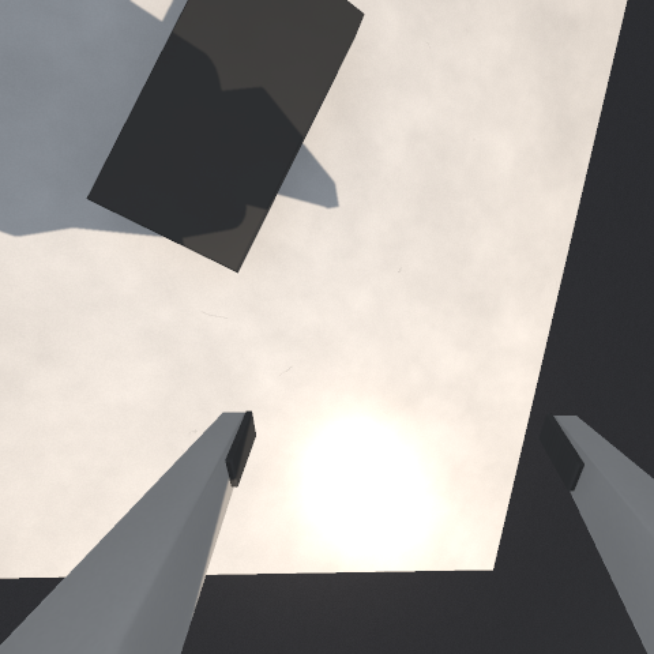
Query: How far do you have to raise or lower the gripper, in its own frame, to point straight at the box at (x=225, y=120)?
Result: up by 82 mm
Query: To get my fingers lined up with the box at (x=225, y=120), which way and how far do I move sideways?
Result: left by 77 mm
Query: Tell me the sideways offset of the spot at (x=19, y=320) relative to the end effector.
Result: left by 180 mm
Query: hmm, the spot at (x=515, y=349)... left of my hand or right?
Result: right
